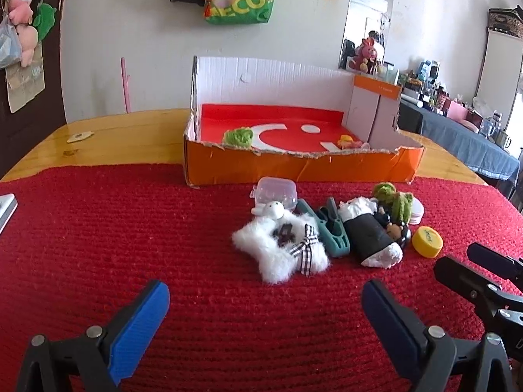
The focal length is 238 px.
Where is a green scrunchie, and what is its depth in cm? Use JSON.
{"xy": [238, 136], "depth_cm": 25.2}
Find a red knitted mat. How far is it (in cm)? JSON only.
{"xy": [109, 255], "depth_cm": 14.0}
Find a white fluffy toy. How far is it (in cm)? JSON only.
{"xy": [284, 244], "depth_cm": 15.2}
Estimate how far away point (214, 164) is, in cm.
19.7
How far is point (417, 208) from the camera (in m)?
0.206
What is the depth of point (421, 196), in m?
0.252
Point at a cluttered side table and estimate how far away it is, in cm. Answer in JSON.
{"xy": [458, 128], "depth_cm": 81.2}
